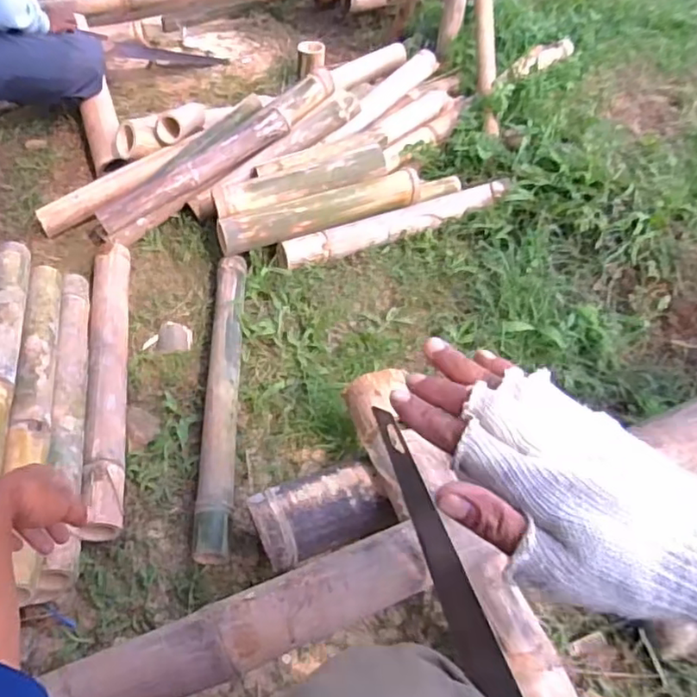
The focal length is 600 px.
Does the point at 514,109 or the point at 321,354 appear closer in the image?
the point at 321,354

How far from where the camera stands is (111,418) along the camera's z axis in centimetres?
91.5

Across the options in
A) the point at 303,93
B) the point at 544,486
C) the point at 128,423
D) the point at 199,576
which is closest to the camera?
the point at 544,486

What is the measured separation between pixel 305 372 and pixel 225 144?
0.562 metres

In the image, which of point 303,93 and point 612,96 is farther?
point 612,96

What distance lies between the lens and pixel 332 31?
2164mm

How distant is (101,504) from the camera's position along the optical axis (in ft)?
2.678

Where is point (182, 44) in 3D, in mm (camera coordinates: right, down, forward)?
(-583, -1061, 2009)

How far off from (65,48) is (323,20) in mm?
1133

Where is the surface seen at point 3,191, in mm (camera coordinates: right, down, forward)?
(-882, -399, 1423)

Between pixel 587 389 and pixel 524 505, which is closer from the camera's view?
pixel 524 505

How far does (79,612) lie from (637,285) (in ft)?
3.546

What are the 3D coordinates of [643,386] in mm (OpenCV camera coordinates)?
(468, 59, 1035)

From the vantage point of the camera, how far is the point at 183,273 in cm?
123.8

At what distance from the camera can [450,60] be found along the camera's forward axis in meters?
1.738

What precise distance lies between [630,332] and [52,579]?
0.984 meters

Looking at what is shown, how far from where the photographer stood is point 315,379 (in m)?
1.032

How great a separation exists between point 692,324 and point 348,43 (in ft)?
5.050

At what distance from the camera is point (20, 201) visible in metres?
1.391

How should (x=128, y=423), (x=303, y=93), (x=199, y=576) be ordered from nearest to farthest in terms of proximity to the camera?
(x=199, y=576), (x=128, y=423), (x=303, y=93)

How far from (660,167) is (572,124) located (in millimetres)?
218

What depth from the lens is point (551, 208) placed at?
4.190 feet

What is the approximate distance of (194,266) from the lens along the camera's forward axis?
124.2 cm
